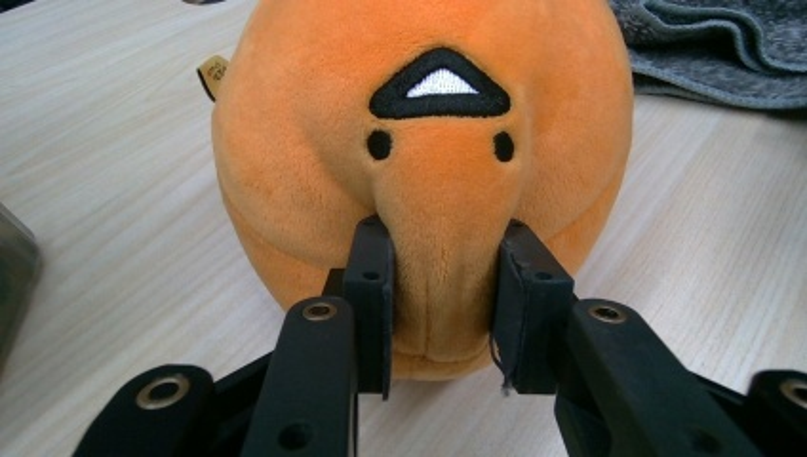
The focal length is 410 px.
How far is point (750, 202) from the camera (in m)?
0.183
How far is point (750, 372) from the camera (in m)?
0.142
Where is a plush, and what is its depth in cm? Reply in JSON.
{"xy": [429, 113], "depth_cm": 8.1}
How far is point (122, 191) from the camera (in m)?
0.194
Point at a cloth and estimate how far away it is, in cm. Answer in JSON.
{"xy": [716, 50], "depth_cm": 23.3}
